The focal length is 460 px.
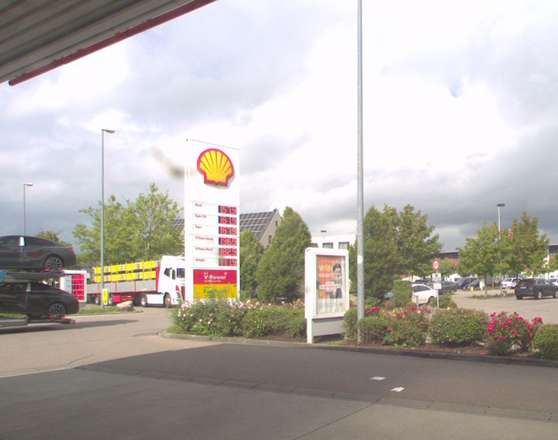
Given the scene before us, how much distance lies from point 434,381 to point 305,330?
25.0 ft

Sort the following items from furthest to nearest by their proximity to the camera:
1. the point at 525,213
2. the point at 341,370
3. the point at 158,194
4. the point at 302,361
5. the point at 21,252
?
the point at 158,194 > the point at 525,213 > the point at 21,252 > the point at 302,361 > the point at 341,370

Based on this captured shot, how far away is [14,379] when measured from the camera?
956 centimetres

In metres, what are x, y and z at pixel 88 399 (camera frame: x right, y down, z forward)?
(-2.71, 2.63, 7.34)

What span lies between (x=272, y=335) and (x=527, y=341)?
7508 mm

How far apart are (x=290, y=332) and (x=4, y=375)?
6.72 metres

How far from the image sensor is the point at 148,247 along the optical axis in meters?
67.2

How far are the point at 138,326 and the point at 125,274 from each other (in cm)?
2170

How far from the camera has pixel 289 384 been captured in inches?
289

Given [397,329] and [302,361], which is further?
[397,329]

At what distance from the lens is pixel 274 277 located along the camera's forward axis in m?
33.4

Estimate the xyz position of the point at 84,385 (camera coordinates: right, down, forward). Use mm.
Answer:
(-3175, 2784, 8425)

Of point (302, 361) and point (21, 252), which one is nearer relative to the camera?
point (302, 361)

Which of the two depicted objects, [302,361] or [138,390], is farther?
[302,361]

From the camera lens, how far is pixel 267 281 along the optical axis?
34.0 m

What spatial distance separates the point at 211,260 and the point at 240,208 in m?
2.40

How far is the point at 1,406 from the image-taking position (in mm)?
7109

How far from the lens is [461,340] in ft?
31.8

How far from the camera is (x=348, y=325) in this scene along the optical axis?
1273 centimetres

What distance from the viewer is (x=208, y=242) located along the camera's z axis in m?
18.5

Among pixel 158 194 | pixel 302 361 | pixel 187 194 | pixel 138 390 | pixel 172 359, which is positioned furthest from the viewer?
pixel 158 194

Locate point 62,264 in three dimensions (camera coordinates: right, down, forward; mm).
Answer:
(-8497, 1921, 21253)

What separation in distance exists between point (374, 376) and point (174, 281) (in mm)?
30432
